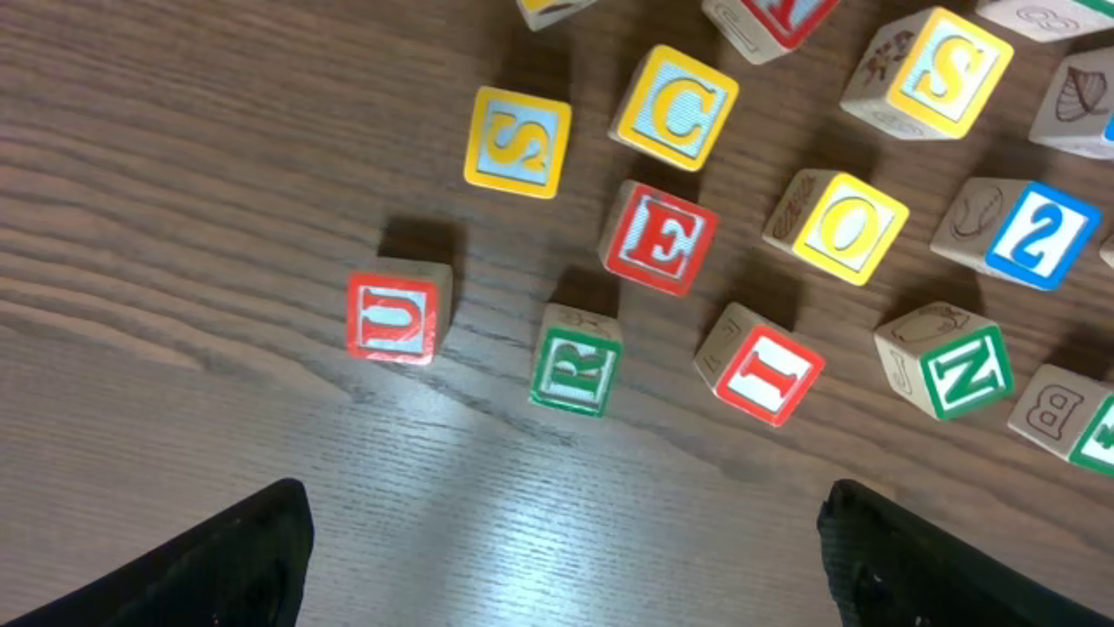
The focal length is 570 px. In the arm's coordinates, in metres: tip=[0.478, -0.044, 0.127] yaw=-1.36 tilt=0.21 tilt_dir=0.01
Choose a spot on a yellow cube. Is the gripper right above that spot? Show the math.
Yellow cube: at (519, 122)
Going straight down, the gripper lands at: (546, 338)
Error right in the image ~ -0.008 m
Error up in the image ~ 0.070 m
Image right, in the arm's axes = (cos(yaw), sin(yaw)) = (cos(-1.36), sin(-1.36)) = (0.209, -0.978)
Image up, in the arm's axes = (-sin(yaw), cos(yaw)) = (0.978, 0.209)
Move = error right * image right + error up * image up = -0.008 * (0.209, -0.978) + 0.070 * (0.978, 0.209) = (0.067, 0.022) m
New position = tip + move = (0.478, -0.044) + (0.067, 0.022) = (0.545, -0.022) m
Distance to move = sqrt(0.067**2 + 0.022**2) = 0.071 m
Lined up (within 0.02 m)? 0.071 >= 0.02, so no
